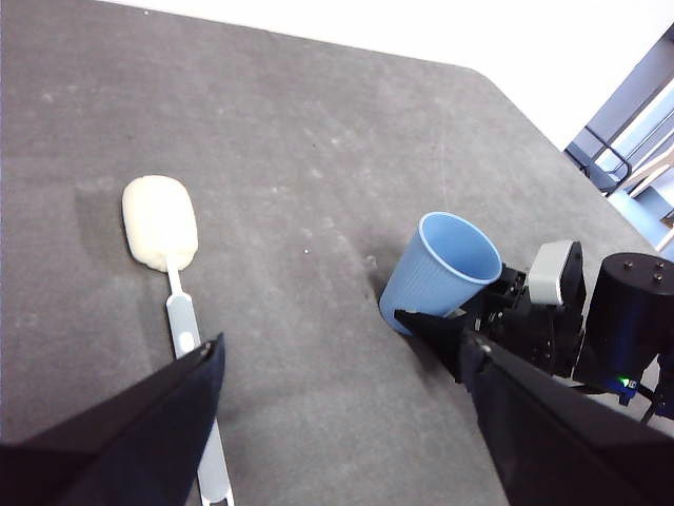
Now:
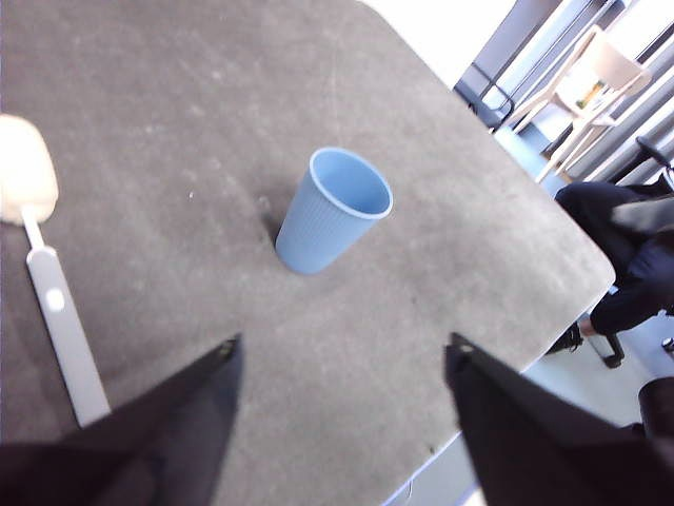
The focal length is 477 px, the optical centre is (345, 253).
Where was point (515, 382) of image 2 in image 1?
on the gripper
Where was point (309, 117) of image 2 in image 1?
[417, 180]
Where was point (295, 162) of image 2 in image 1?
[402, 224]
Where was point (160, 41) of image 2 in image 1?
[288, 111]
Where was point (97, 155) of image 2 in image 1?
[230, 212]
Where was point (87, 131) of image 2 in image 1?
[223, 190]
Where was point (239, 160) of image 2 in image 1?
[351, 220]
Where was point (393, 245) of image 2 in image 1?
hidden
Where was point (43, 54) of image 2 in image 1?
[192, 123]
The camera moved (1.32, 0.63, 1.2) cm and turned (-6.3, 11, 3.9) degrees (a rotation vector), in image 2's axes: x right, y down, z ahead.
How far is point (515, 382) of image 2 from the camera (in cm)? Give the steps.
In image 1: it moves with the camera, so can't triangulate
Depth by eye ≈ 10.1 cm
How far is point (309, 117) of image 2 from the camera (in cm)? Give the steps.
In image 1: (417, 180)
Lens distortion: small
Without the rotation = (417, 180) rotated by (6.3, -11, -3.9) degrees = (318, 124)
Disparity in x = 318 - 309 = 9 px, too small to triangulate
Depth by eye ≈ 64.5 cm
